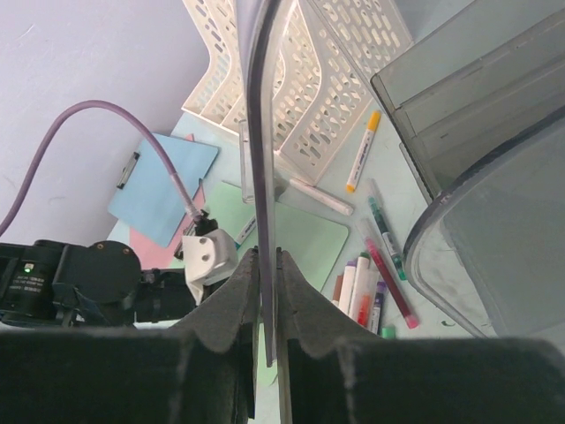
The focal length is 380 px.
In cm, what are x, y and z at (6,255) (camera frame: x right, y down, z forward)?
(-26.5, 4.2, 35.5)

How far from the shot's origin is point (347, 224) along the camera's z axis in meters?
0.486

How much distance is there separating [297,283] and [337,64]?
443 millimetres

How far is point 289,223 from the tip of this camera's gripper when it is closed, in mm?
396

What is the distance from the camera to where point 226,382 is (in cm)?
4.9

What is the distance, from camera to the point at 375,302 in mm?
415

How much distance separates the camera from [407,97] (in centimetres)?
33.5

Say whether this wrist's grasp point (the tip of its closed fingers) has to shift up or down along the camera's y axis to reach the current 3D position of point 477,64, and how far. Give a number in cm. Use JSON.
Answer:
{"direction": "up", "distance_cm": 14.0}

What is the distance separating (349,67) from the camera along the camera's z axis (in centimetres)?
50.3

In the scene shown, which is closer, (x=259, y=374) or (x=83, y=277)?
(x=83, y=277)

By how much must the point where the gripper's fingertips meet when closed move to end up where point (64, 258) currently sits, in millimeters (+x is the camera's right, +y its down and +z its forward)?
(-180, 22, 168)

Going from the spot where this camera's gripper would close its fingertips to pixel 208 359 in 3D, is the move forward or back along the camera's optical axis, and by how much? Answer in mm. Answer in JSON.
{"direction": "back", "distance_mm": 110}

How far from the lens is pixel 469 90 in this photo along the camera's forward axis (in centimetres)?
32.8

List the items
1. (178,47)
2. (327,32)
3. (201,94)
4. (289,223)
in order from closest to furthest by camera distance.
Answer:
(327,32) < (289,223) < (201,94) < (178,47)

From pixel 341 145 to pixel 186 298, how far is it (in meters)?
0.303

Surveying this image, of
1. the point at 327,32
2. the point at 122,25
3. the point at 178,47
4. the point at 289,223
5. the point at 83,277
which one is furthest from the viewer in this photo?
the point at 178,47

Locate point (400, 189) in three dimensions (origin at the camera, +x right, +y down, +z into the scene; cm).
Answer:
(14.2, -2.7, 46.2)

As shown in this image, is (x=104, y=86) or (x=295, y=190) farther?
(x=104, y=86)

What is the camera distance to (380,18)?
0.505 m

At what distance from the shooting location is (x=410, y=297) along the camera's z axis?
40.0 centimetres

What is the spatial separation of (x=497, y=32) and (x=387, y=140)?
210 millimetres

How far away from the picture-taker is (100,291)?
31.5cm

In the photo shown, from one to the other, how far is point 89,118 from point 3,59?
188mm

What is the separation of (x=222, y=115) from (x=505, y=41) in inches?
19.01

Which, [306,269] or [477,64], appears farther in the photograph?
[306,269]

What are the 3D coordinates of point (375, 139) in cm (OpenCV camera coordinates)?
(12.6, -9.9, 52.0)
